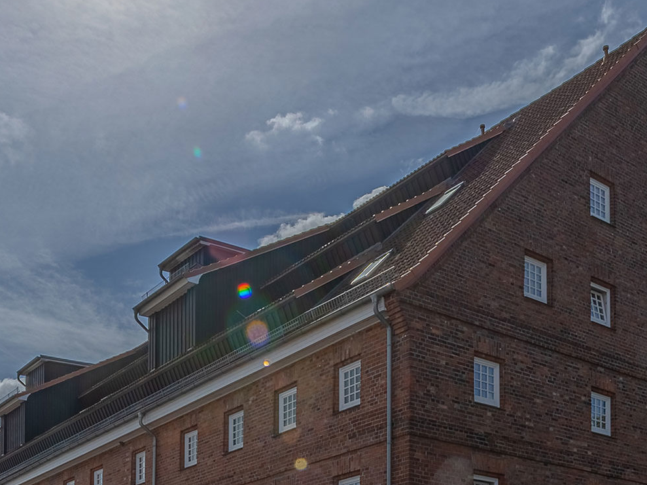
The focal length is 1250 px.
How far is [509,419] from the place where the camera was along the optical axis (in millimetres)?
25758

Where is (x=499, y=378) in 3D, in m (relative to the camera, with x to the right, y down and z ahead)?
(3.68, 2.85, 25.90)

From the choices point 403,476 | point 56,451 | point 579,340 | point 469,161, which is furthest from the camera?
point 56,451

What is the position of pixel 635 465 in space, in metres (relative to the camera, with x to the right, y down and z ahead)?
(7.27, 5.18, 28.70)

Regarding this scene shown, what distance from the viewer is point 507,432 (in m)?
25.6

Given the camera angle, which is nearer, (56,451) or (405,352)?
(405,352)

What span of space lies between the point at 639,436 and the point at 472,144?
965 cm

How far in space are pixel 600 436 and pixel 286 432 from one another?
7.10 meters

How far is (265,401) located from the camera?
28923mm

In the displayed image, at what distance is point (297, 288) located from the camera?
33636 millimetres

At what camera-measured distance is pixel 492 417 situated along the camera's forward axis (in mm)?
25397

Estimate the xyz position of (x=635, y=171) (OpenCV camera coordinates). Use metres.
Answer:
(7.84, -1.79, 31.18)

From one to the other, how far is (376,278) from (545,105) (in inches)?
378

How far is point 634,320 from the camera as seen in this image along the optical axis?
2996 cm

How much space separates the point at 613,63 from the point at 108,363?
1021 inches

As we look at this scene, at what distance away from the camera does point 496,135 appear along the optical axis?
34072 millimetres

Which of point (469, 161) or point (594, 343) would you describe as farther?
point (469, 161)

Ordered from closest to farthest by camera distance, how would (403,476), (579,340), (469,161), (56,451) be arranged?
(403,476)
(579,340)
(469,161)
(56,451)

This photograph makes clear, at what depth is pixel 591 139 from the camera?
1173 inches

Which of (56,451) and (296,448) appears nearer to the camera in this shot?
(296,448)

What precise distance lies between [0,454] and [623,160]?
34.8 m

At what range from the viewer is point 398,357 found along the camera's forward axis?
2413 centimetres

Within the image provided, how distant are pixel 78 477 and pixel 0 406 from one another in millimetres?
14437
